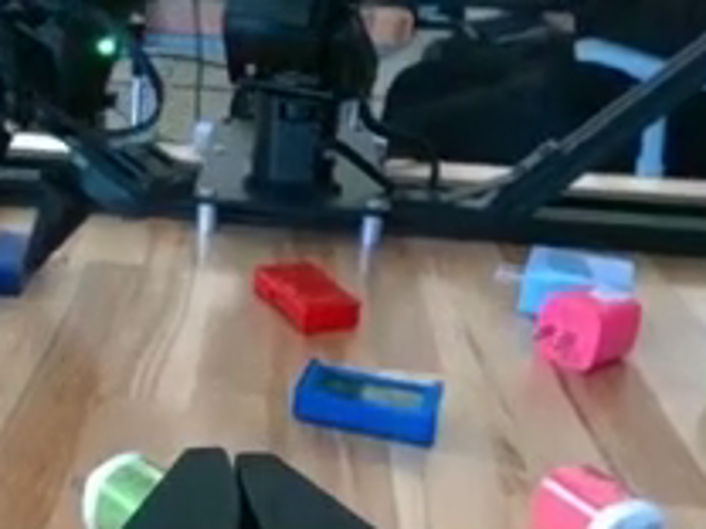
1. How far from the camera would you say pixel (79, 147) is?
[A] 536 mm
[B] 347 mm
A
2. Pixel (93, 276) and pixel (680, 435): which one is nearer to the camera?
[A] pixel (93, 276)
[B] pixel (680, 435)
B
3. What is the depth value of pixel (232, 367)?
[A] 2320 mm
[B] 879 mm
[C] 1428 mm
[D] 541 mm
D
4. What's the z-distance of pixel (72, 45) from the camera?
[A] 751 mm
[B] 1104 mm
[C] 512 mm
C
5. How far back from the lens is pixel (449, 384)?
[A] 550 mm
[B] 264 mm
[C] 381 mm
[D] 183 mm
A
6. Depth reading at pixel (69, 72)?
[A] 240 mm
[B] 518 mm
B
